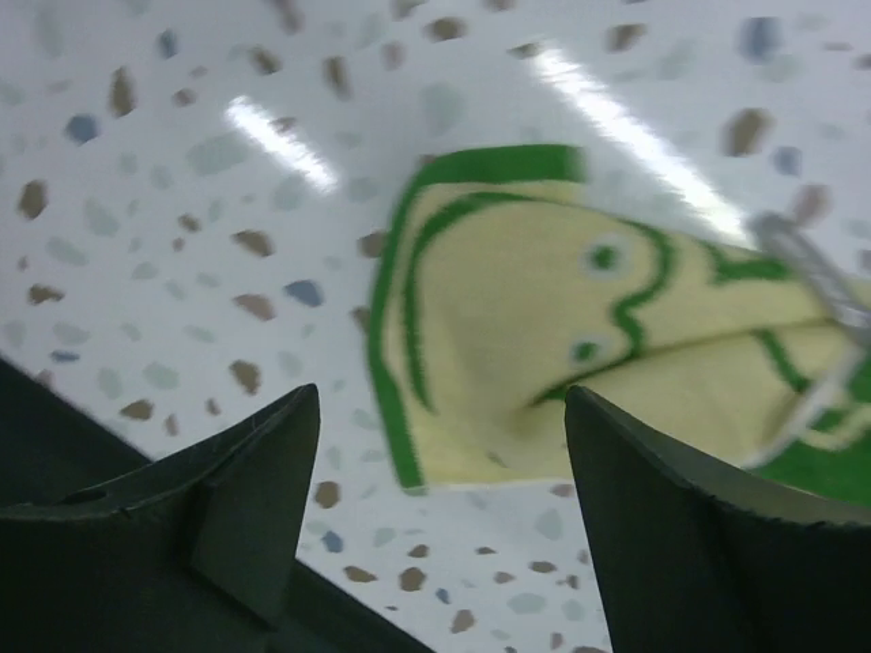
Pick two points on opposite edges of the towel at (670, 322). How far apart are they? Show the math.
Physical span: about 19.2 cm
Endpoints: (372, 315), (836, 327)
Span in the image = sqrt((836 - 372)^2 + (327 - 315)^2) = 464 px
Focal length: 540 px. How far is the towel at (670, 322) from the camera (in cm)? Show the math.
Depth = focal length * physical span / span in the image = 540 * 19.2 / 464 = 22.3 cm
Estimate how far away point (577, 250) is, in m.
0.205
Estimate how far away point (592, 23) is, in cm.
20.0
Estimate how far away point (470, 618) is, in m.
0.308
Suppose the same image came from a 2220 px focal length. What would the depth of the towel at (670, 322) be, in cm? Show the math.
Depth = focal length * physical span / span in the image = 2220 * 19.2 / 464 = 91.9 cm
